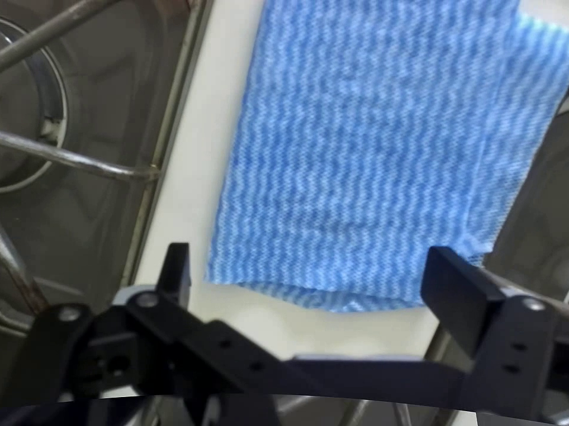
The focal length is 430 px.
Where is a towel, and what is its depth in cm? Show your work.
Location: (406, 89)
Edge pixels: (240, 115), (523, 178)
Span in pixels = √((523 − 240)² + (178 − 115)²) = 290 px
Real span ≈ 14.6 cm
Depth = focal length × real span ÷ span in pixels = 430 × 14.6 ÷ 290 = 21.6 cm
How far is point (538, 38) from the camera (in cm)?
20.4
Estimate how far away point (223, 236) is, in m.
0.226
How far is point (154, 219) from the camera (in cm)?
23.7
